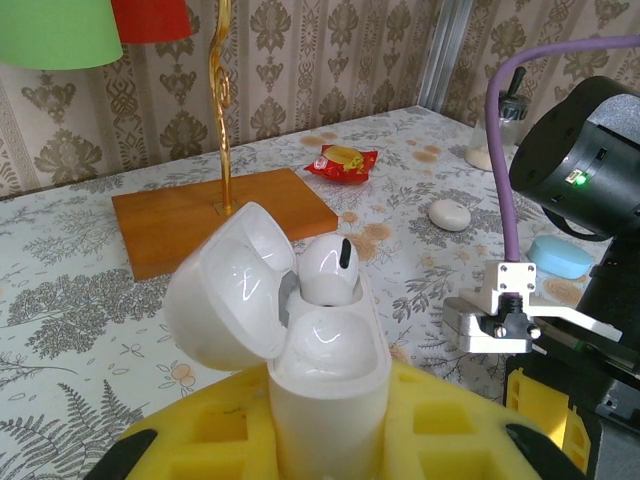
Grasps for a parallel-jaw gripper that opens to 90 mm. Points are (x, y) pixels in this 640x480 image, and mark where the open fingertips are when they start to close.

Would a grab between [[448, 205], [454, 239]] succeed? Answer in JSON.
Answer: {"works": true}

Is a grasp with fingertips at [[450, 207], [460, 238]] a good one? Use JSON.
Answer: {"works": true}

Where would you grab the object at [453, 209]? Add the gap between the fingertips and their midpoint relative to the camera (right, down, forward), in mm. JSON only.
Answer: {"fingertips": [[420, 211], [476, 230]], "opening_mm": 70, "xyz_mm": [151, -24, 473]}

